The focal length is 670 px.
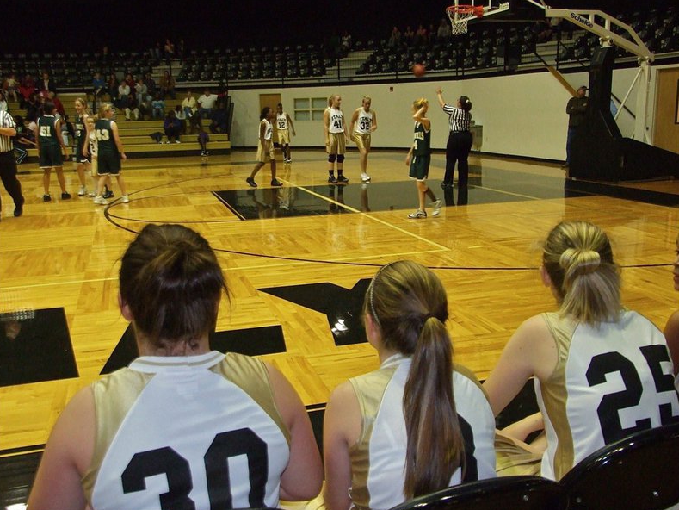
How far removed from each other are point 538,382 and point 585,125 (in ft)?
34.9

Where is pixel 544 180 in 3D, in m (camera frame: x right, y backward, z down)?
(3.74, -12.17, -1.36)

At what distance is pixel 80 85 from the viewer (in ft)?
70.8

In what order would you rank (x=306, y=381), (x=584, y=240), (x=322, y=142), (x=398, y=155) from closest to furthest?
(x=584, y=240) → (x=306, y=381) → (x=398, y=155) → (x=322, y=142)

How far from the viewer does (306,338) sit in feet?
13.7

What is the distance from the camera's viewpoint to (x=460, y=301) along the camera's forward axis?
190 inches

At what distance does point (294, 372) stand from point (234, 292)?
169 centimetres

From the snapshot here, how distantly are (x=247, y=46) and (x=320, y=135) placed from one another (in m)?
4.77

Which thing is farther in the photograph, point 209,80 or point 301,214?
point 209,80

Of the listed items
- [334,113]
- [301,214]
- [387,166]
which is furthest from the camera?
[387,166]

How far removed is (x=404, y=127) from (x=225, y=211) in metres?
12.7

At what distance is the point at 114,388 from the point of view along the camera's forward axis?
1.39 metres

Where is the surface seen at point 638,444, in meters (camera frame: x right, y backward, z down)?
(0.67, -1.50, 0.43)

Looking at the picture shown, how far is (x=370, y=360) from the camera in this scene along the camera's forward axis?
3839 millimetres

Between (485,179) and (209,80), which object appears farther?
(209,80)

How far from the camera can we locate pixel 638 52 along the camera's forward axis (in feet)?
37.4

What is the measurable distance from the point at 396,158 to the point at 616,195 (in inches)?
339

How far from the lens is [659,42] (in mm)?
13988

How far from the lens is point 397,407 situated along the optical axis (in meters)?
1.56

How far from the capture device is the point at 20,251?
6791 millimetres

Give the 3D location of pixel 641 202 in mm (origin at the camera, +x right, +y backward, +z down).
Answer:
(4087, -9009, -704)

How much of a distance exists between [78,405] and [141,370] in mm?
142

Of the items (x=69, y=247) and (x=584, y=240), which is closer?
(x=584, y=240)
